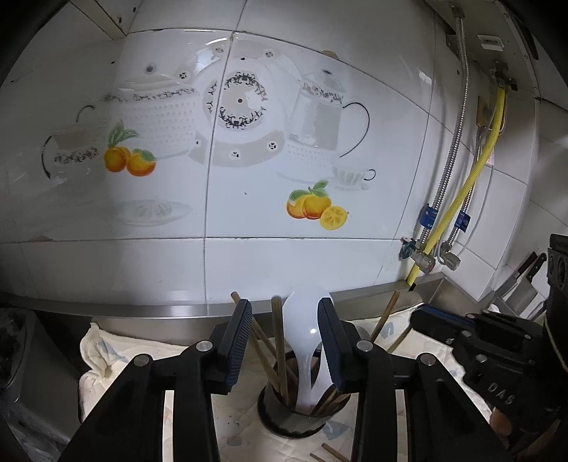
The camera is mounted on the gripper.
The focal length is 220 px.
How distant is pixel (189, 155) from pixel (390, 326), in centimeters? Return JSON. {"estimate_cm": 49.6}
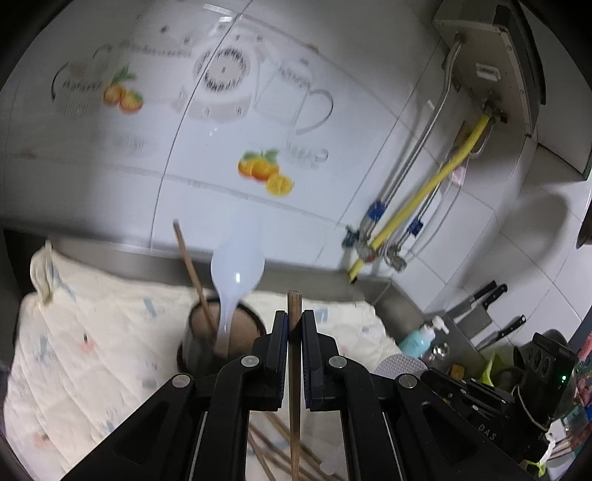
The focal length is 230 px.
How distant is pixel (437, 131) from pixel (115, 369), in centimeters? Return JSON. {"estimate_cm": 75.6}
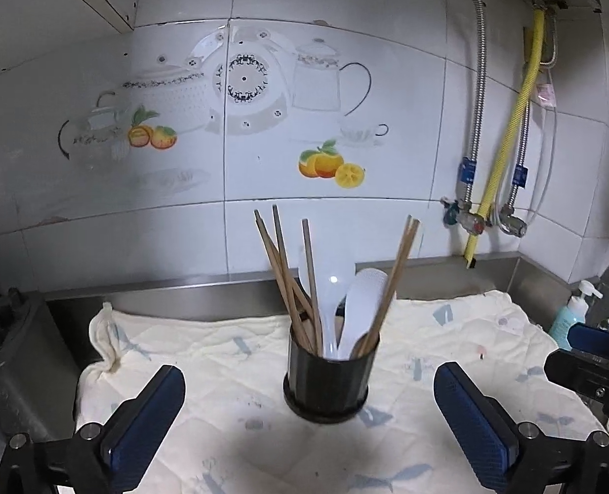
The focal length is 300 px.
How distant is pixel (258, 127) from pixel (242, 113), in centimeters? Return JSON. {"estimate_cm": 2.8}
